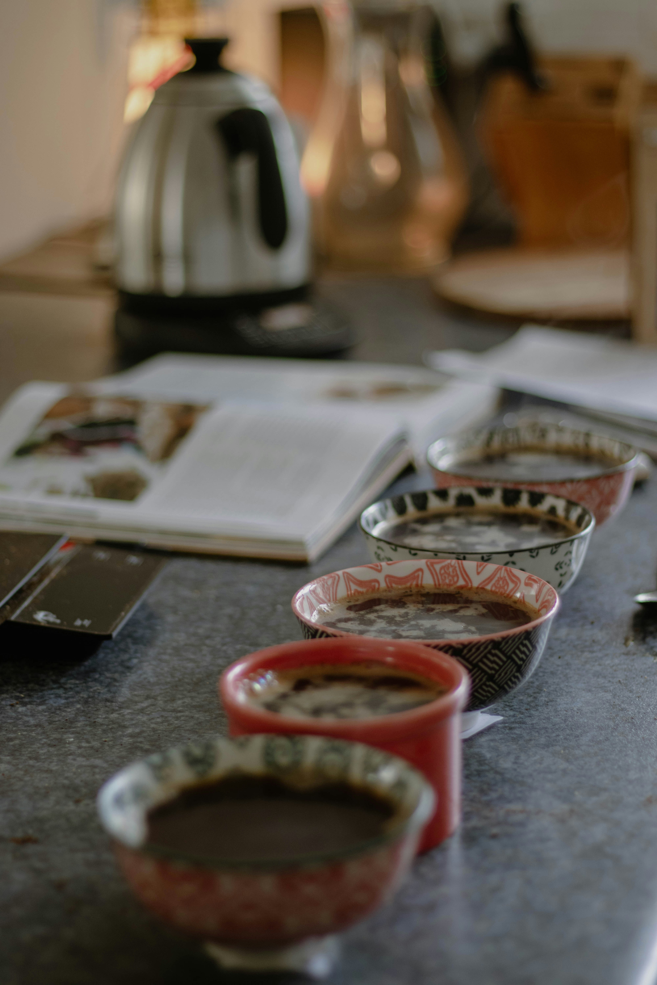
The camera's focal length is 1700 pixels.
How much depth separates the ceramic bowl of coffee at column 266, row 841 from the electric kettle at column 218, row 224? I'd say 89 centimeters.
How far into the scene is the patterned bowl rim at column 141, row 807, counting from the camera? Around 59 centimeters.
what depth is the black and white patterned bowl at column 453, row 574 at 77 centimeters.
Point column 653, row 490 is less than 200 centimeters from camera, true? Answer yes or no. Yes
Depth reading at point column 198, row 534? Around 101 centimeters.
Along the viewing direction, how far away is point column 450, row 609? Maybe 75 centimeters.
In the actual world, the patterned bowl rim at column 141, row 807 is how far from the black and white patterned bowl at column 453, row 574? It comes to 23 centimeters.
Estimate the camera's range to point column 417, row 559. It's 78 centimeters away.
